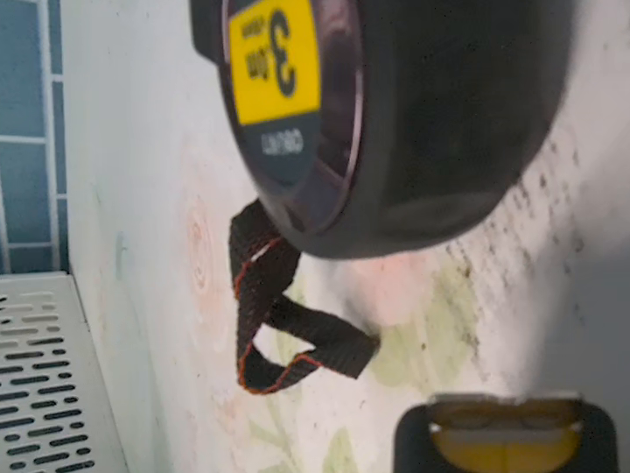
The black-and-yellow tape measure near (422, 74) from point (572, 107), distance?
Roughly 3.0 cm in a straight line.

Estimate depth: the black-and-yellow tape measure near (422, 74).
7.8 cm.

Camera distance of point (409, 225)?
It's roughly 9.1 cm from the lens.

How far does point (211, 283) lie from the point of view of this shot?
It's roughly 28.1 cm from the lens.

Find the depth of point (537, 126).
Roughly 9.3 cm from the viewpoint.

Point (572, 107) — depth?
Looks like 9.2 cm.

Could you estimate how much farther point (84, 377) is from the camera than point (551, 177)?
Point (84, 377) is 50.7 cm farther back.

What is the distance between the camera and point (556, 124)?
Estimated at 9.5 cm.

